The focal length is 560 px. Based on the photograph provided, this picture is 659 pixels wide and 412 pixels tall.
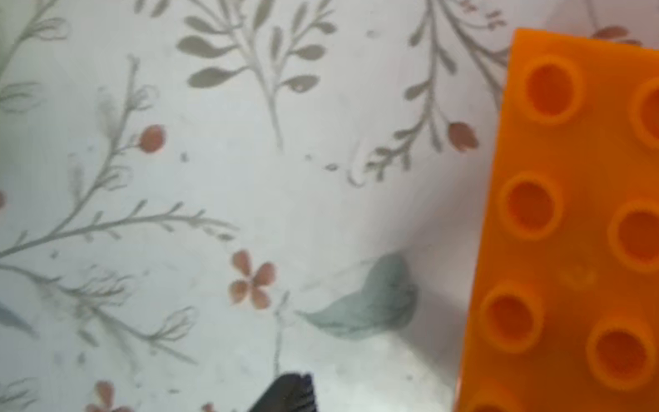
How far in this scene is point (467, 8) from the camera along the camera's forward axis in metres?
0.100

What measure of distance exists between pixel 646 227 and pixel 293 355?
0.086 meters

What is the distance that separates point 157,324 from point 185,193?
0.101 feet

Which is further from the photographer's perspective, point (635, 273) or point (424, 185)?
point (424, 185)

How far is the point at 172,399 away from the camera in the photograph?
156mm

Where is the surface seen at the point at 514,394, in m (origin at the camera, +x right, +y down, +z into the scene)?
(0.028, 0.026, 0.084)

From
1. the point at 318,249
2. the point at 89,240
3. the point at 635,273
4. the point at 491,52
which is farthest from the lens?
the point at 89,240

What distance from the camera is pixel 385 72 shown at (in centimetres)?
11.1

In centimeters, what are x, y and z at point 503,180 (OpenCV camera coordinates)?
(2.5, -0.3, 7.8)

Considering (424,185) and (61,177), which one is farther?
(61,177)

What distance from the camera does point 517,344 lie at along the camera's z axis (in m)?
0.080

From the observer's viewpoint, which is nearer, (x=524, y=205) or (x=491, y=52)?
(x=524, y=205)

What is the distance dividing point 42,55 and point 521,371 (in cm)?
13.7

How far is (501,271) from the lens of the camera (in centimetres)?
8.1

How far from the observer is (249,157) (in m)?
0.132

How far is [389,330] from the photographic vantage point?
0.121m

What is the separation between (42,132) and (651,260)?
0.149 m

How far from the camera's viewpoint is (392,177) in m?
0.115

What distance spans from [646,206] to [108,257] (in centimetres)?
13.0

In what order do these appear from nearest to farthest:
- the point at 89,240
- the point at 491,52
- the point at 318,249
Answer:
1. the point at 491,52
2. the point at 318,249
3. the point at 89,240

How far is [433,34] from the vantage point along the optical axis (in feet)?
0.342

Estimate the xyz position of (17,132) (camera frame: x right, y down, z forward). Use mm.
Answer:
(-76, -20, 169)

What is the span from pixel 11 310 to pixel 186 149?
0.233ft
